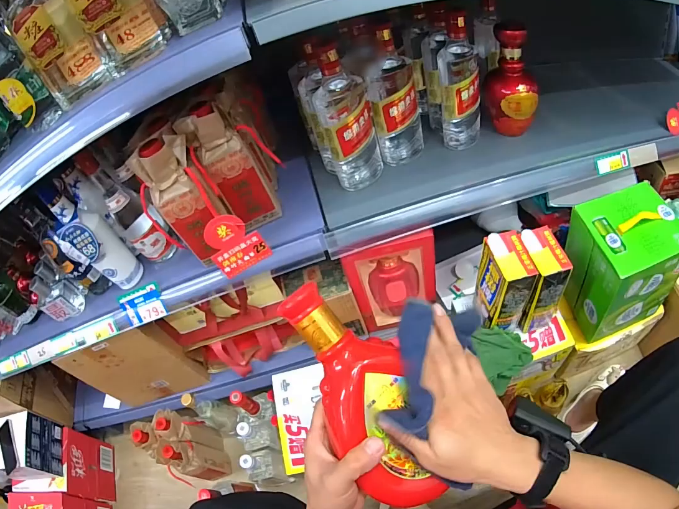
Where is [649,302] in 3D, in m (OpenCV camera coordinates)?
(0.647, 0.080, 0.604)

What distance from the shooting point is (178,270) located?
25.67 inches

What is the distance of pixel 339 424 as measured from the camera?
0.292 meters

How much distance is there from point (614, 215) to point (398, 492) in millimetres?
606

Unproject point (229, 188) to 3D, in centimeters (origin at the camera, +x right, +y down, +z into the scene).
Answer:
(-17.0, -10.5, 57.7)

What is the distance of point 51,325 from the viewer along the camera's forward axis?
0.660 metres

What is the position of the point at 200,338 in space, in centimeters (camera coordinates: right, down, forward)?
(-31.3, 18.3, 80.9)

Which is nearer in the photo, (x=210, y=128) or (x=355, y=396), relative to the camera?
(x=355, y=396)

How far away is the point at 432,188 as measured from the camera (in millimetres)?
646

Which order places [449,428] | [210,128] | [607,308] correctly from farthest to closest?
[607,308] > [210,128] > [449,428]

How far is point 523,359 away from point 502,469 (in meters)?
0.401

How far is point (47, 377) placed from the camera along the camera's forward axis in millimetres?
843

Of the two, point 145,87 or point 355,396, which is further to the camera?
point 145,87

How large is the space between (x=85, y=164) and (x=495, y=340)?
74.5 cm

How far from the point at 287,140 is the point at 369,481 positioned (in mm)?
697

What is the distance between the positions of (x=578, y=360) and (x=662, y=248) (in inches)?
13.77

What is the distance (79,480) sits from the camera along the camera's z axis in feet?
2.534

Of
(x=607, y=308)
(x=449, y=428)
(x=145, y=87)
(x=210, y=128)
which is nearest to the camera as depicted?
(x=449, y=428)

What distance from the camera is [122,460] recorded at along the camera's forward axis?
93.9cm

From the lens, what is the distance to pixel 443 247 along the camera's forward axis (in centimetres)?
91.6

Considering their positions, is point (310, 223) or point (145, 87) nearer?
point (145, 87)

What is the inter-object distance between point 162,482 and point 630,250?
4.215 ft

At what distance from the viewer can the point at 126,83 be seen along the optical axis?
1.191 ft
